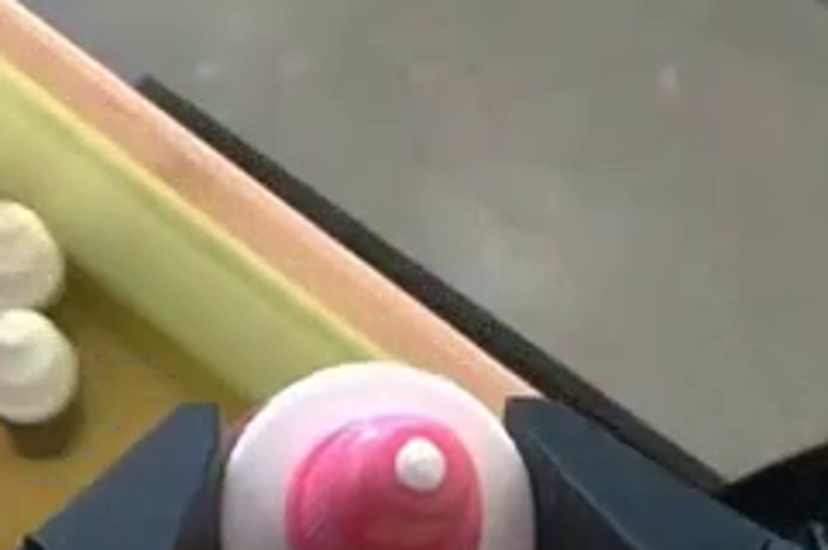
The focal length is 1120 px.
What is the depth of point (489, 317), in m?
1.158
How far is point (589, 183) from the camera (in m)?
1.236
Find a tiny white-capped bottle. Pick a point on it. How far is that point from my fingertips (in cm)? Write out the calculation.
Where the fingertips would meet: pixel (386, 461), depth ≈ 10.9 cm
Tiny white-capped bottle: pixel (5, 256), depth ≈ 19.4 cm
Forward = object depth − fingertip depth = 19.4 − 10.9 = 8.5 cm
Right of the fingertips ≈ -5.8 cm
Down from the fingertips ≈ -2.1 cm
Straight-line distance = √(forward² + right² + down²) = √(8.5² + (-5.8)² + (-2.1)²) = 10.5 cm
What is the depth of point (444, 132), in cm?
124.7
